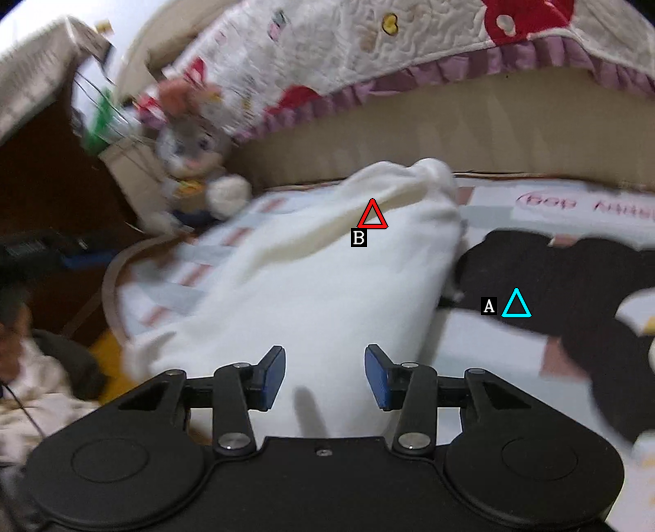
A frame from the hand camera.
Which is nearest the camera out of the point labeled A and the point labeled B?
The point labeled A.
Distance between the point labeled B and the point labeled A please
17.0 cm.
